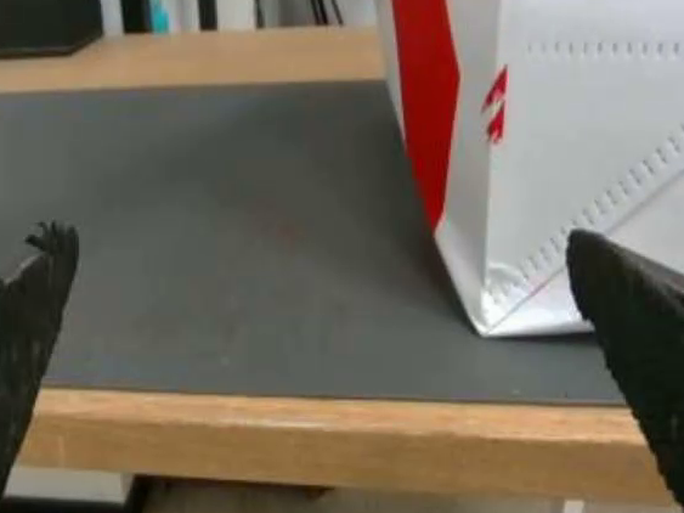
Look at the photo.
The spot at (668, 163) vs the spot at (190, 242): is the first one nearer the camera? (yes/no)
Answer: yes
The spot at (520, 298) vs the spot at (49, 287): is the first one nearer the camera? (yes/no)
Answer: no
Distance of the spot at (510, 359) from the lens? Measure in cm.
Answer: about 28.9 cm
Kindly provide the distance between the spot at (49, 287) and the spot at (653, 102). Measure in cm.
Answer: about 24.8 cm
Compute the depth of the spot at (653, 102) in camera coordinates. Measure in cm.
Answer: about 26.3 cm
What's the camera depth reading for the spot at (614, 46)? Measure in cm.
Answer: about 25.7 cm
